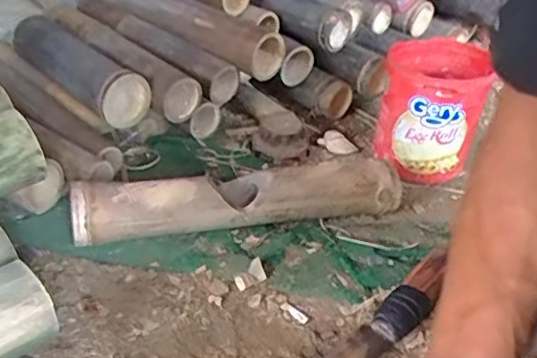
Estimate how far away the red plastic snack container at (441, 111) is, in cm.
84.5
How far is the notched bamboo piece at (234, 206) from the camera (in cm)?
70.3
